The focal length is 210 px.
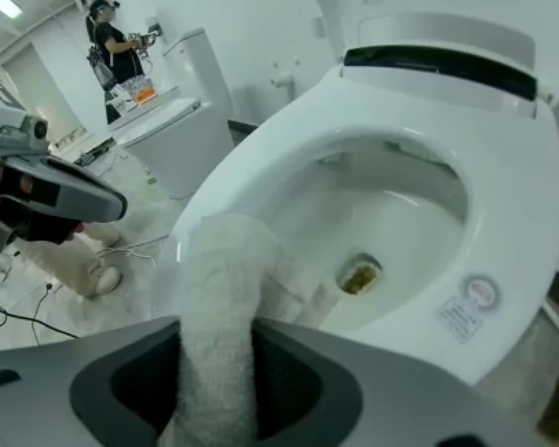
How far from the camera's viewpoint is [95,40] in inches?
33.52

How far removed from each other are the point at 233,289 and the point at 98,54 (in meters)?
2.125

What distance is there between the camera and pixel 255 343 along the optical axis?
0.268 feet

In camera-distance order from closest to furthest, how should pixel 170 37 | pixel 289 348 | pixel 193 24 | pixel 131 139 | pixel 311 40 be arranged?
1. pixel 289 348
2. pixel 311 40
3. pixel 131 139
4. pixel 193 24
5. pixel 170 37

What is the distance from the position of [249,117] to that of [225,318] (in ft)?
4.658

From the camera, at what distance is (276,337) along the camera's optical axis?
0.259 feet

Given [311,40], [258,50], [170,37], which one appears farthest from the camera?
[170,37]

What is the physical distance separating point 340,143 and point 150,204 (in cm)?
116.0

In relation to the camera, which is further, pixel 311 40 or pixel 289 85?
pixel 289 85

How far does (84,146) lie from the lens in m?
2.509

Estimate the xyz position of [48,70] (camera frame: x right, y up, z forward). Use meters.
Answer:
(-3.646, 2.689, 1.551)

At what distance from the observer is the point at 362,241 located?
1.471 ft

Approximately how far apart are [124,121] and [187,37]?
840 millimetres

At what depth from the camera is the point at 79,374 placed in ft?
0.104

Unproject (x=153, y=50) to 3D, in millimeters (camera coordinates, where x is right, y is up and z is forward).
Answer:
(-1334, 2090, 1683)

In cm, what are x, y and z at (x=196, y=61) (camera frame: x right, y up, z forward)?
(-31.0, 70.0, 69.2)

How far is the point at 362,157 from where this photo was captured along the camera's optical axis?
1.274ft

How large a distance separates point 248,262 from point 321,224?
0.353 metres

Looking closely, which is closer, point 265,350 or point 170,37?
point 265,350

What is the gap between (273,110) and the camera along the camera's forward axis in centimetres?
106.6

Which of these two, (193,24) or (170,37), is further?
(170,37)

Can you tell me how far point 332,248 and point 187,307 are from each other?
398 millimetres

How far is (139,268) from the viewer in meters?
0.746
